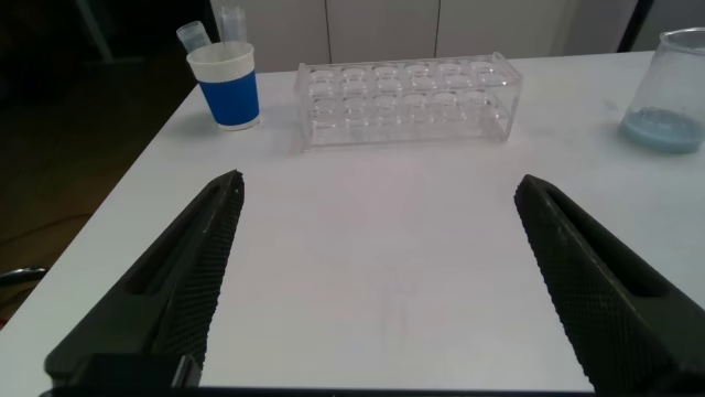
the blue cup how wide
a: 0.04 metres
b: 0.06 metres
b
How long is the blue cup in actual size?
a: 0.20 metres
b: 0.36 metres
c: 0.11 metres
c
